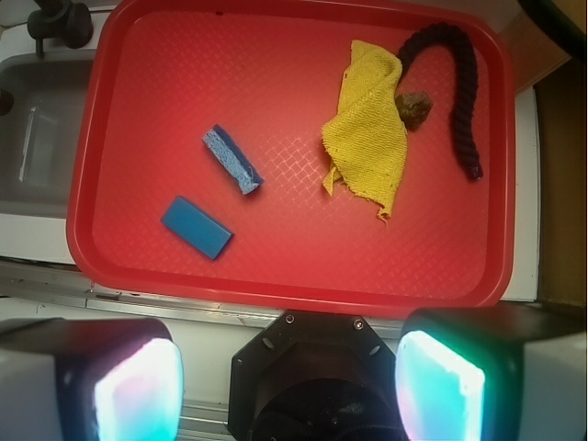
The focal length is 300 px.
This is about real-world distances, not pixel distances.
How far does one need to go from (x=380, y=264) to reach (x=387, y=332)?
61 millimetres

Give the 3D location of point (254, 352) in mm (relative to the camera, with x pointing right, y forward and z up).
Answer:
(-19, 239, -101)

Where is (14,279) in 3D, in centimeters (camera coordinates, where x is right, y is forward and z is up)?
(-27.0, 28.6, -5.6)

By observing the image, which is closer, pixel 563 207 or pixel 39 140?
pixel 563 207

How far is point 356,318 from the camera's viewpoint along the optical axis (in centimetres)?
25.2

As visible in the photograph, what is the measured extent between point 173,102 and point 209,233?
136mm

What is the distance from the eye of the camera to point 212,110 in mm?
286

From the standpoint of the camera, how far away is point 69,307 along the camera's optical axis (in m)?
0.281

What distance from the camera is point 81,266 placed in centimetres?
26.7

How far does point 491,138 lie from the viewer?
10.74 inches

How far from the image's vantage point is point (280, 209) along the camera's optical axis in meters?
0.277

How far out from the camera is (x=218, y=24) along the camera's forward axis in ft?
0.961

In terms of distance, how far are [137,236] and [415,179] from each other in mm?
263

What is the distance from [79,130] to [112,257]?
5.37 inches

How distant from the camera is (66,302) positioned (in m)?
0.281

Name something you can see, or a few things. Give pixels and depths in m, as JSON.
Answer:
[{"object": "smooth blue block", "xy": [197, 228], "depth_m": 0.264}]
